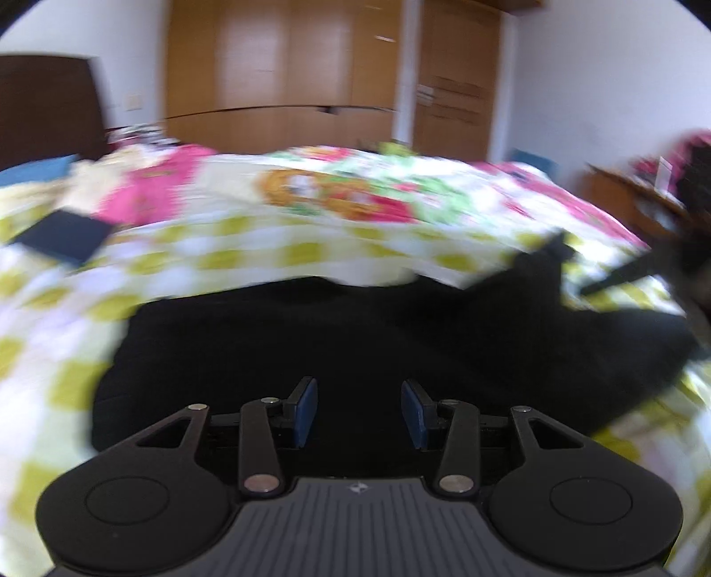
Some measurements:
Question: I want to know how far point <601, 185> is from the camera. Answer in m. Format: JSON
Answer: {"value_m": 1.36}

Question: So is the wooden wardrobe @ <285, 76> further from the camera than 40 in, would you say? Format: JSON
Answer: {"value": true}

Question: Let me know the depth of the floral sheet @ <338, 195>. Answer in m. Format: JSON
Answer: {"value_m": 0.67}

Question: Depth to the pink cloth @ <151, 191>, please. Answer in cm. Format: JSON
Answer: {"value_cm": 61}

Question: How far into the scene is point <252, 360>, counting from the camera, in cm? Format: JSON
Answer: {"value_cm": 23}

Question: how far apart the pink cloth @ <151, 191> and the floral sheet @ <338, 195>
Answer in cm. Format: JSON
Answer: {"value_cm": 43}

